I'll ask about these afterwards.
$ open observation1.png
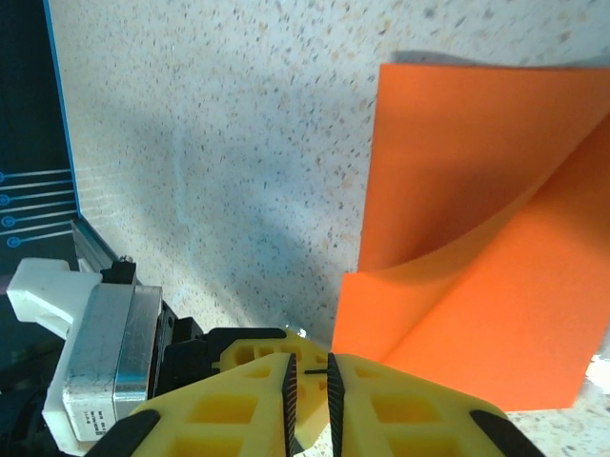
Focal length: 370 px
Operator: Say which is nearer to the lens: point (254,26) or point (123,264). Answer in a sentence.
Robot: I'd say point (123,264).
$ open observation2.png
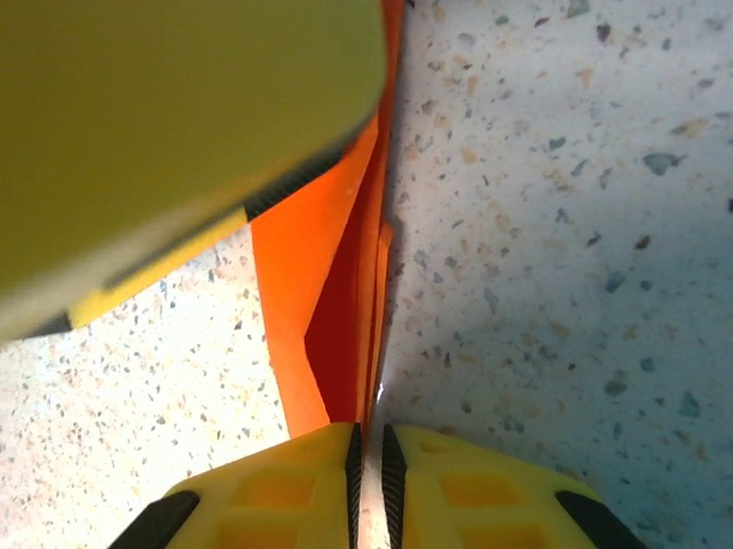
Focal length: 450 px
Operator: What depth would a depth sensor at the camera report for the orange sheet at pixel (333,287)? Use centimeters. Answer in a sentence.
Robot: The orange sheet at pixel (333,287) sits about 9.2 cm away.
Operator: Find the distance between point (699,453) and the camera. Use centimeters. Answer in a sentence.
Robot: It's roughly 6.6 cm from the lens.
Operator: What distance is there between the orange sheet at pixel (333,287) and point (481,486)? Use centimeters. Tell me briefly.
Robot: About 4.5 cm.
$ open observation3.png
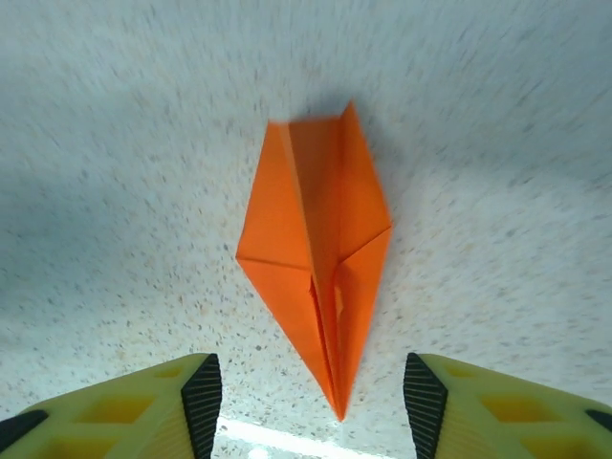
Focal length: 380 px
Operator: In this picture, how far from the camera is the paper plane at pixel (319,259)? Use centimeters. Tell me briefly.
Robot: About 23.2 cm from the camera.
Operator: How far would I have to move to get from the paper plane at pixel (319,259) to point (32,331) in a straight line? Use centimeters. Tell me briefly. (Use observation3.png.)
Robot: roughly 24.7 cm
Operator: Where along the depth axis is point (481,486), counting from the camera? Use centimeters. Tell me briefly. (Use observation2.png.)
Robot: Approximately 6.9 cm.
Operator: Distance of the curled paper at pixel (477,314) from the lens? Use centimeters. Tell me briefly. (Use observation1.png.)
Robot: Somewhere near 13.8 cm.
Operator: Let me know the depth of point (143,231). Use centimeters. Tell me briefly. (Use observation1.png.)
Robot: Looks like 39.1 cm.
